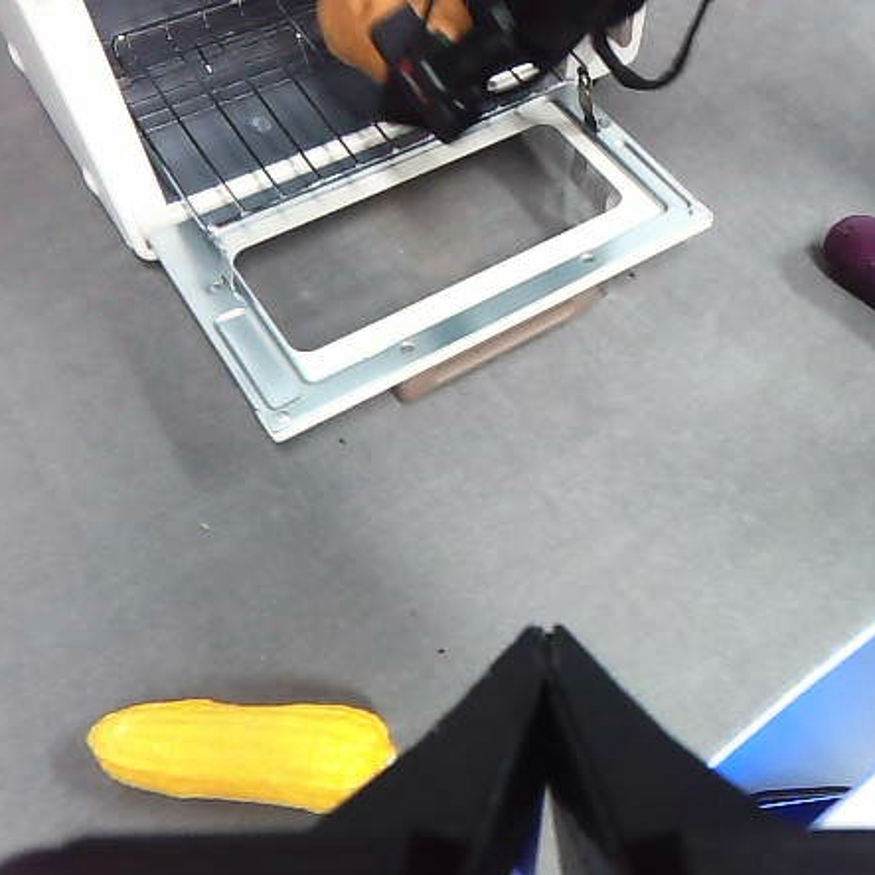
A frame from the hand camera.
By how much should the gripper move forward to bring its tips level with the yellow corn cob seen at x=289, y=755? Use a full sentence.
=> Ignoring sideways offset, the yellow corn cob seen at x=289, y=755 is ahead of the fingertips along the tool axis by 21.8 centimetres.
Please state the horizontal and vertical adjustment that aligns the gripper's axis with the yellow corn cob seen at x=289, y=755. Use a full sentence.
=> The in-plane displacement from the gripper axis to the yellow corn cob seen at x=289, y=755 amounts to 11.2 centimetres to the left and 18.0 centimetres down.
